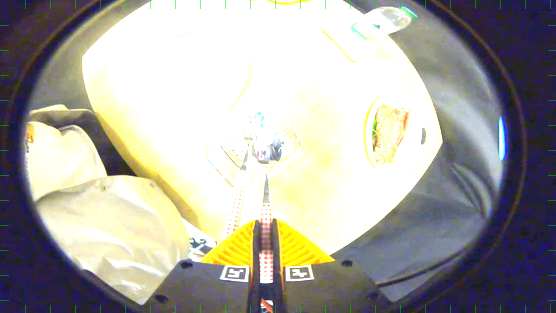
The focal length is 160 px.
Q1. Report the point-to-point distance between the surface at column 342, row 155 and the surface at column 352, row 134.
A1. About 5.2 cm.

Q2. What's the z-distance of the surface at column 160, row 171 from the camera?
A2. Roughly 27.8 cm.

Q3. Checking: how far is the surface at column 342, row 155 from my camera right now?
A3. About 30.7 cm from the camera.

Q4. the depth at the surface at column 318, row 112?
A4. 28.1 cm from the camera.

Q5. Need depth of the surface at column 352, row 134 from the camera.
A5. 29.9 cm from the camera.

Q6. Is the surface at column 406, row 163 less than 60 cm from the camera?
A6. Yes

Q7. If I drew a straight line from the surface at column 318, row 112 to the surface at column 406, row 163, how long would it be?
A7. Somewhere around 26.7 cm.

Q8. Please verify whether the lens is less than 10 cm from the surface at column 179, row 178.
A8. No

